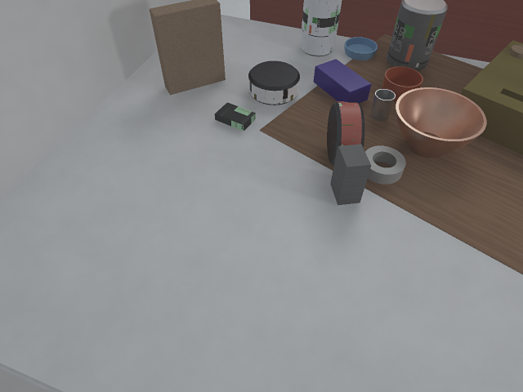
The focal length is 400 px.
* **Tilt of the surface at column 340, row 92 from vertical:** 0°
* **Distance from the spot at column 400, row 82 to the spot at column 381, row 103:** 5 in
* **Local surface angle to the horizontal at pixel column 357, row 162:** 2°
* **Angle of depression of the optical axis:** 49°
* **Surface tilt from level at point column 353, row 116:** 18°
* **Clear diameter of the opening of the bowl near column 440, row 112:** 4 in
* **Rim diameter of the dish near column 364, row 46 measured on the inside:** 2 in
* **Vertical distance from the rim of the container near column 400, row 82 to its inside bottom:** 1 in
